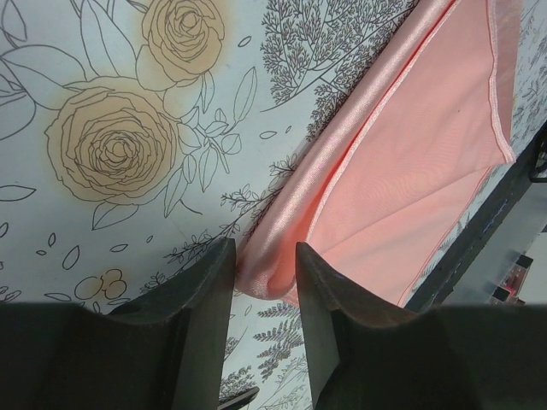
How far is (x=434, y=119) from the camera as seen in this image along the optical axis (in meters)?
0.217

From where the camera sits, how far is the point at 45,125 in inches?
3.51

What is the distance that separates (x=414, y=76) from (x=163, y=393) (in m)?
0.192

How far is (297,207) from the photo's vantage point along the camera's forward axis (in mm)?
157

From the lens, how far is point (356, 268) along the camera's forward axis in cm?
23.9

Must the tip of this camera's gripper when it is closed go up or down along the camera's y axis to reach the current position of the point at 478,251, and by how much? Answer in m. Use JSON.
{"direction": "down", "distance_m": 0.045}

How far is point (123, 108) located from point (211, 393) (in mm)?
87

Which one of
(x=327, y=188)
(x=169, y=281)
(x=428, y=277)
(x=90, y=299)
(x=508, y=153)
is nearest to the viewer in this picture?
(x=169, y=281)

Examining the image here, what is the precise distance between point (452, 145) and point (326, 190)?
0.142 metres

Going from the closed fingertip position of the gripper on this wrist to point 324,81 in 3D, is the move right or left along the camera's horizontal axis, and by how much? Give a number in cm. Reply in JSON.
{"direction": "right", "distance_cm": 2.7}

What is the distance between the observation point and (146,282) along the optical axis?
5.17 inches

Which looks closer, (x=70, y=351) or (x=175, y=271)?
(x=70, y=351)

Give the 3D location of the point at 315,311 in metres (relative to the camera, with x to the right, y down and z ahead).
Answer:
(0.013, 0.028, 0.090)

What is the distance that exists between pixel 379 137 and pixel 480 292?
24.14 inches

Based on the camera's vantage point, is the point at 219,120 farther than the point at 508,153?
No

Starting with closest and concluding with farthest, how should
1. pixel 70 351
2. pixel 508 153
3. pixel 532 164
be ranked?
pixel 70 351, pixel 508 153, pixel 532 164

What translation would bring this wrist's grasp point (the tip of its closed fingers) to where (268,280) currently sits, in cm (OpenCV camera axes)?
(0.2, 1.8, 1.7)

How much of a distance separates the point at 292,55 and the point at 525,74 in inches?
11.57

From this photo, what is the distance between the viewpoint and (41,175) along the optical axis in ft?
0.307

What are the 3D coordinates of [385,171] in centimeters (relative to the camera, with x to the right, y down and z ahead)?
(7.2, -2.2, 20.3)

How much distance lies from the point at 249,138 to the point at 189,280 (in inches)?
2.52

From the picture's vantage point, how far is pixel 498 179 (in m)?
0.393

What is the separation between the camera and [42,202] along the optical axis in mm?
96

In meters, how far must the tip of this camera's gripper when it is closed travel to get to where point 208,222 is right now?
0.027

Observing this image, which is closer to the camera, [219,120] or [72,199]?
[72,199]

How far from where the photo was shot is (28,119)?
3.40 inches

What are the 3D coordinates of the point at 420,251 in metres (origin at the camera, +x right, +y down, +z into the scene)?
(0.141, 0.040, 0.306)
